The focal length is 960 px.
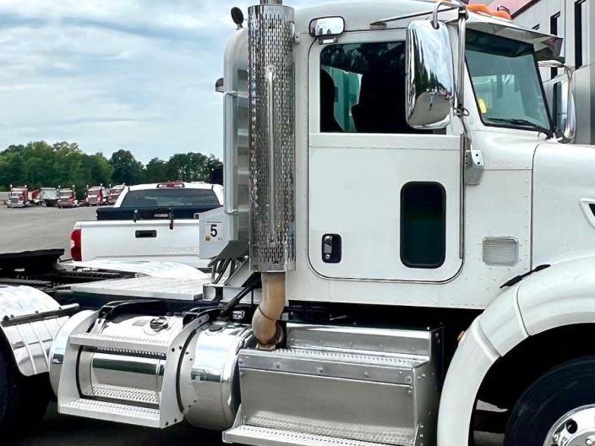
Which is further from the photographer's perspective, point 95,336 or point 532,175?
point 95,336

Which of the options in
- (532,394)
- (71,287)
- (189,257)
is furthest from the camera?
(189,257)

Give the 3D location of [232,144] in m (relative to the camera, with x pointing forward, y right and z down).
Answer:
(5.40, -0.36, -0.44)

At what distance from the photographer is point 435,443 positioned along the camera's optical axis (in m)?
5.10

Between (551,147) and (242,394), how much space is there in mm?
2133

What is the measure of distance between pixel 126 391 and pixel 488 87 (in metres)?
2.79

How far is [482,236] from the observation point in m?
4.86

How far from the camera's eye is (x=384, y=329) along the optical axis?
5.18 meters

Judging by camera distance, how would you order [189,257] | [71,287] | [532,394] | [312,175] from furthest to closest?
[189,257]
[71,287]
[312,175]
[532,394]

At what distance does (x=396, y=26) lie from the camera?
513 cm

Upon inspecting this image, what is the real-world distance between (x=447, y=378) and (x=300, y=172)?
1413 millimetres

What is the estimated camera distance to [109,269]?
805 cm

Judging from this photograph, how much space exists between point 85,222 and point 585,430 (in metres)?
8.51

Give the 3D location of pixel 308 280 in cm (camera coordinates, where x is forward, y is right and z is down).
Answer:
(534, 6, 32)

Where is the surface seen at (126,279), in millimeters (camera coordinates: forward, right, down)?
(7478, -1322, 436)

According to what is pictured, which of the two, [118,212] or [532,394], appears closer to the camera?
[532,394]

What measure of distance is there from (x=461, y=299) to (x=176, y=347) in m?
1.71

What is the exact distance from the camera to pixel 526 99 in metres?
5.43

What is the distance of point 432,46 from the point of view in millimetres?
4492

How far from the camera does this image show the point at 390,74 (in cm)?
516

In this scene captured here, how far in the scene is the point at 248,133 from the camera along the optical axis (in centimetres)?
530

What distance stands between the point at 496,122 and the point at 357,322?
1.35 m

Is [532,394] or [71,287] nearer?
[532,394]
